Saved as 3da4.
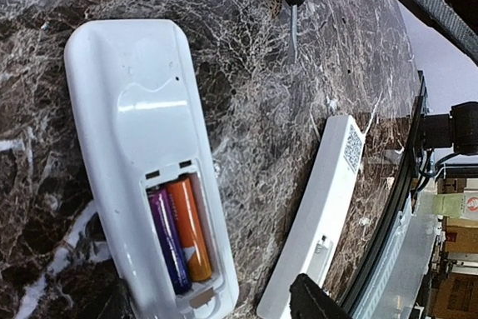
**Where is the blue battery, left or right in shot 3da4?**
Left

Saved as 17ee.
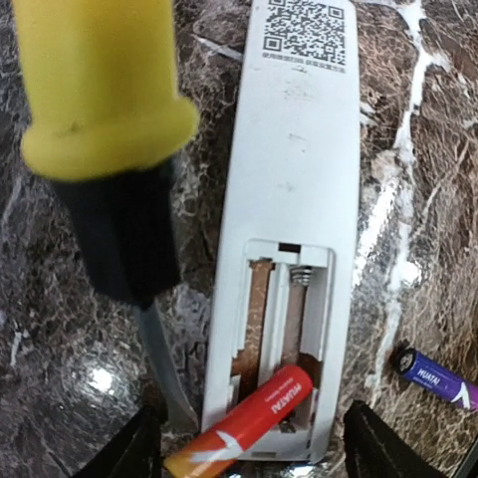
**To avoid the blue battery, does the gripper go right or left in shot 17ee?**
Left

